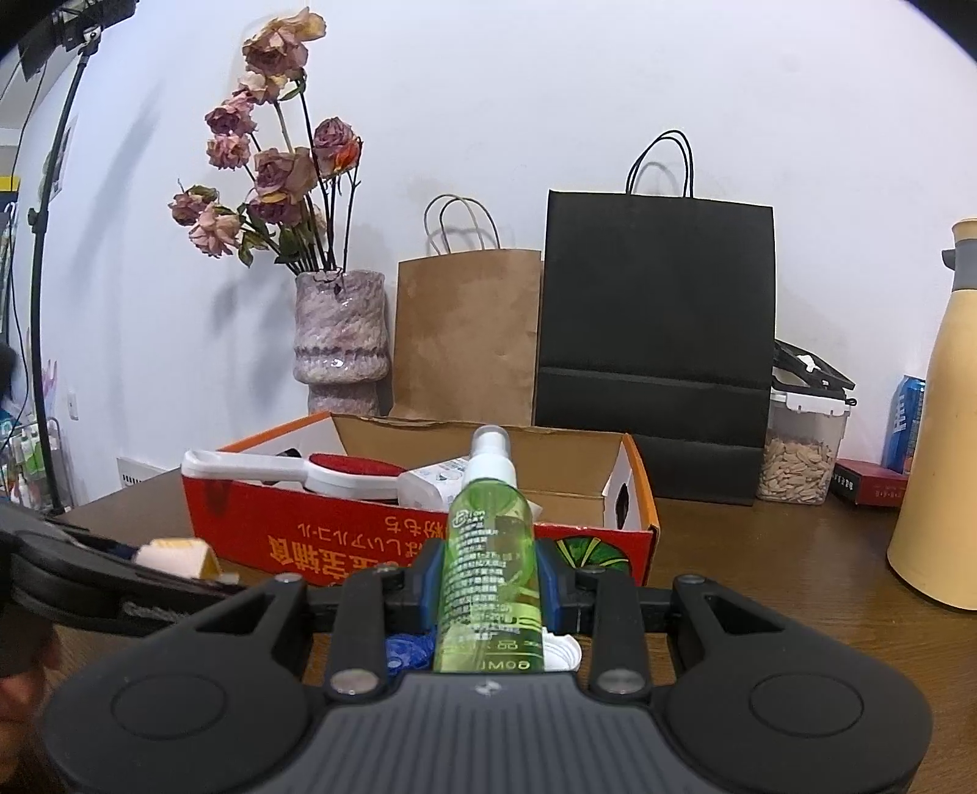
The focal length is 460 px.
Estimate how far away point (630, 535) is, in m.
0.220
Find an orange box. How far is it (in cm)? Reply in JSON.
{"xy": [588, 480], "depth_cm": 44.8}
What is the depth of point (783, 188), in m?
0.437
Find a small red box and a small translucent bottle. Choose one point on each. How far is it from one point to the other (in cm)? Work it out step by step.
Small red box: at (856, 480), depth ≈ 40.6 cm
Small translucent bottle: at (490, 626), depth ≈ 10.2 cm
Offset across the image ≈ 43.1 cm
Depth offset = 40.6 - 10.2 = 30.4 cm
Distance = √(offset across the image² + depth offset²) = √(43.1² + 30.4²) = 52.7 cm
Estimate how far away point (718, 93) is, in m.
0.424
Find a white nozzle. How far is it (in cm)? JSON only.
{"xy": [490, 462], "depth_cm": 16.9}
